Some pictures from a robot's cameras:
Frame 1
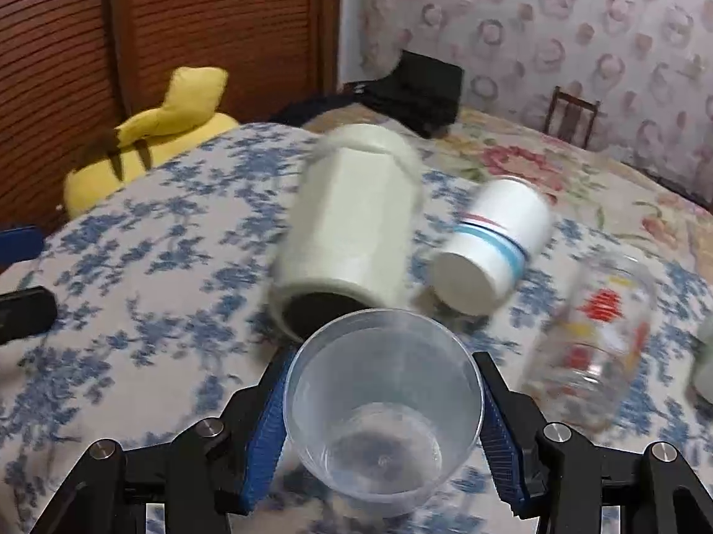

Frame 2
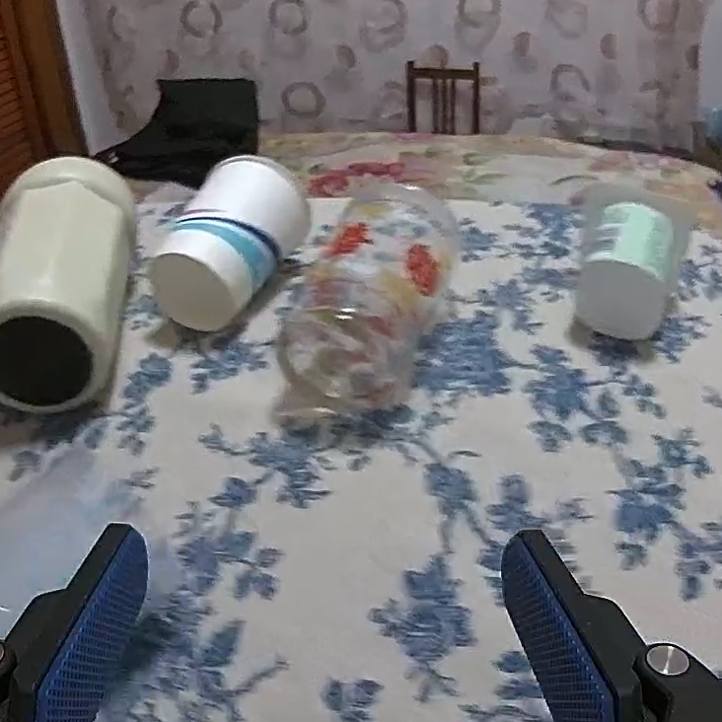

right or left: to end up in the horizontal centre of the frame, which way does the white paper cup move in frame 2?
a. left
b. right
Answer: b. right
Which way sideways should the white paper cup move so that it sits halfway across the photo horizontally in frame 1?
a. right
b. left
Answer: b. left
